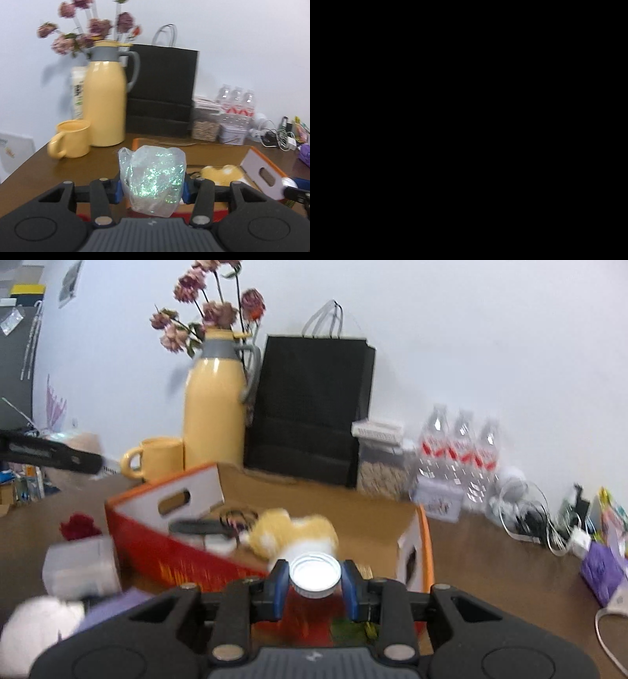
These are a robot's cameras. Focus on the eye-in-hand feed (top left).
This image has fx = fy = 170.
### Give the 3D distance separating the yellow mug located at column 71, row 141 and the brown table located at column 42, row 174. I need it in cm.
around 11.5 centimetres

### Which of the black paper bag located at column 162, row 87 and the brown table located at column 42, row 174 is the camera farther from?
the black paper bag

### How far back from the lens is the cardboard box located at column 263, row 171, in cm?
around 34.2 centimetres

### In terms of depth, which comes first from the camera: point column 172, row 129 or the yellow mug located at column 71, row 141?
the yellow mug located at column 71, row 141

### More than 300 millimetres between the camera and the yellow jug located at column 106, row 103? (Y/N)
Y

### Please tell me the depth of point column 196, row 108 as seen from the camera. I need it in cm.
around 55.1 centimetres

